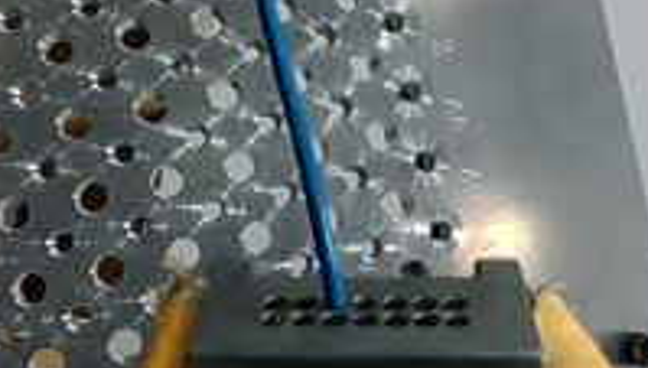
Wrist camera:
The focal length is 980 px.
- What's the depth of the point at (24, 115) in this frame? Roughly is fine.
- Approx. 26 cm
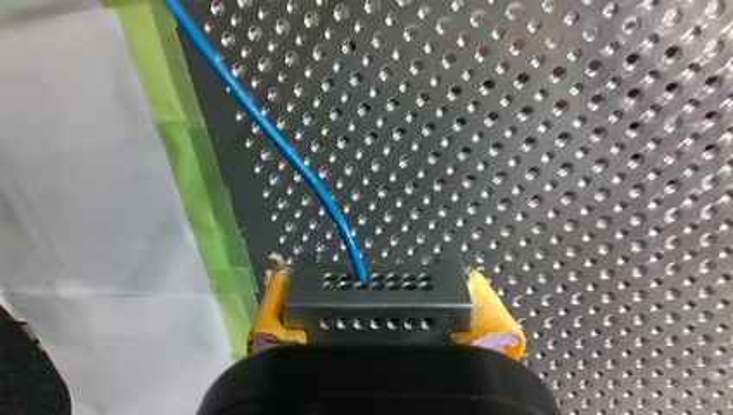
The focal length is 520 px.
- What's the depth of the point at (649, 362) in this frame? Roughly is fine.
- Approx. 38 cm
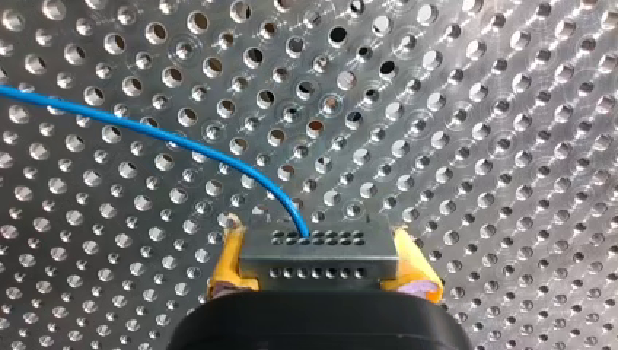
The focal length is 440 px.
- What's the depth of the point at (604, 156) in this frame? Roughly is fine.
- Approx. 23 cm
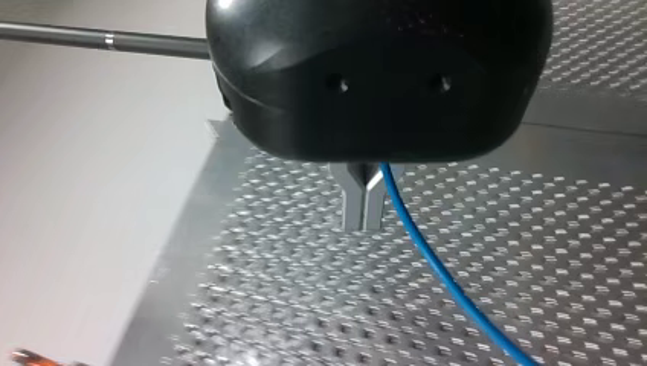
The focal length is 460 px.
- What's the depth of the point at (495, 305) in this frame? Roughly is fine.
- Approx. 39 cm
